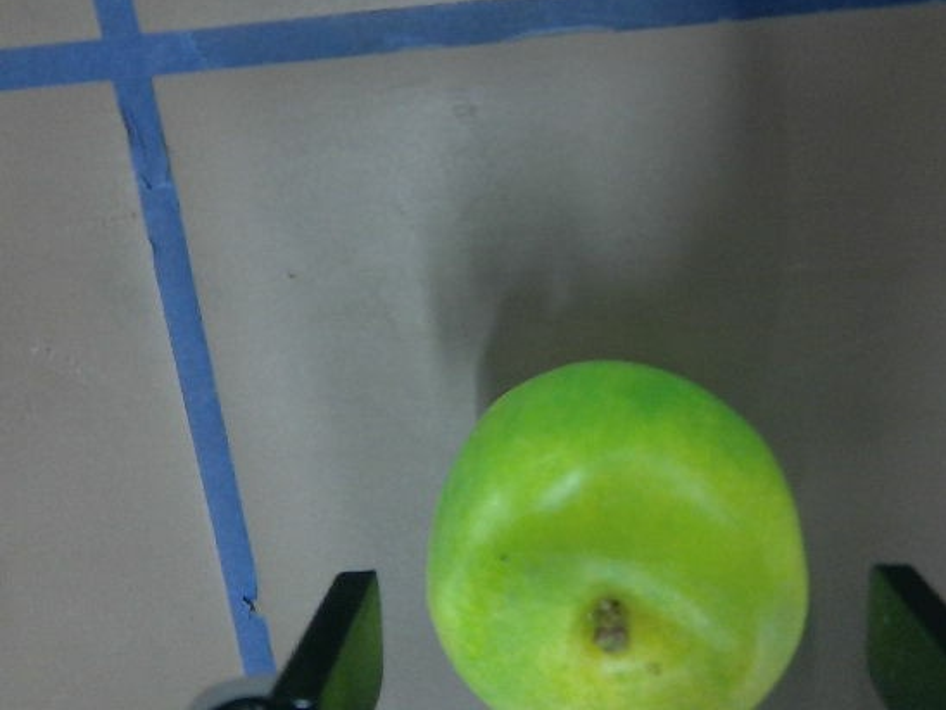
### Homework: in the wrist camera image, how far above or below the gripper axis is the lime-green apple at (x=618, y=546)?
up 0.011 metres

